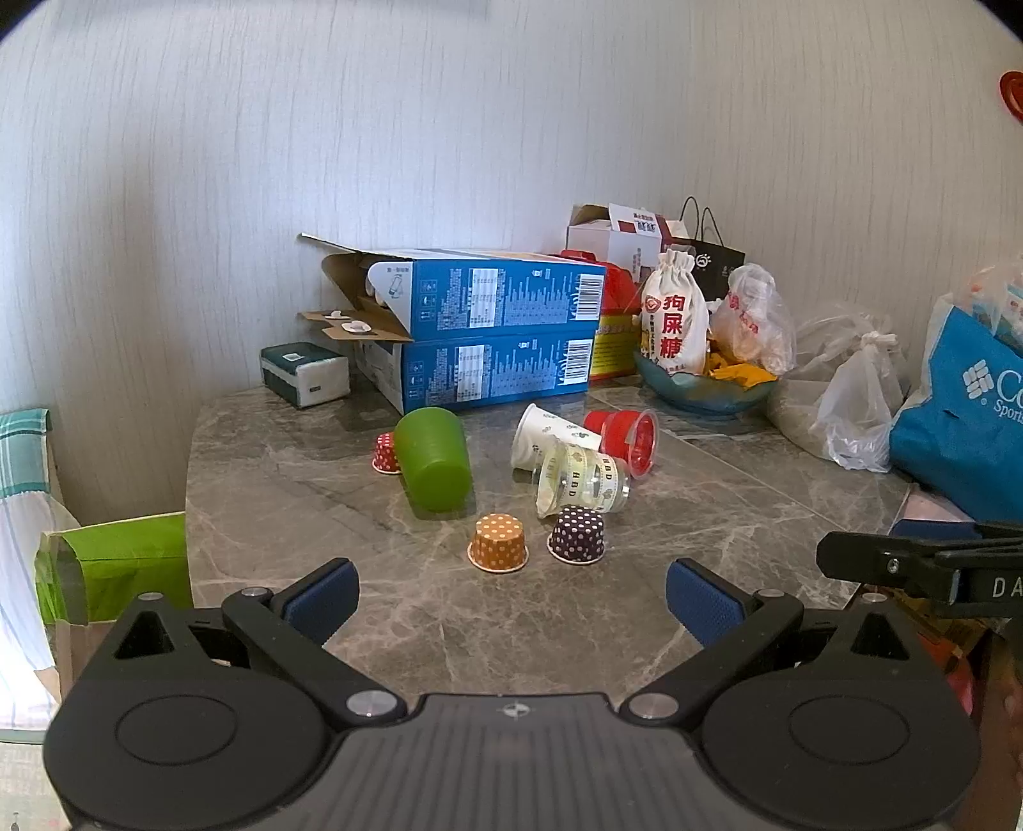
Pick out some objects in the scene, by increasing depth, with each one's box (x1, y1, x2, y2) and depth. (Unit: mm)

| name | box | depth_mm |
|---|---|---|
| orange polka dot cup | [467, 513, 528, 573] | 354 |
| black polka dot cup | [547, 506, 605, 565] | 369 |
| clear plastic cup | [533, 440, 631, 517] | 396 |
| green plastic cup | [393, 407, 472, 512] | 414 |
| white paper cup | [511, 404, 601, 472] | 465 |
| red plastic cup | [601, 410, 659, 478] | 471 |
| red polka dot cup | [371, 433, 401, 475] | 479 |
| blue cardboard box | [305, 238, 605, 413] | 579 |
| white drawstring bag | [641, 249, 709, 375] | 644 |
| blue glass bowl | [634, 351, 777, 416] | 648 |

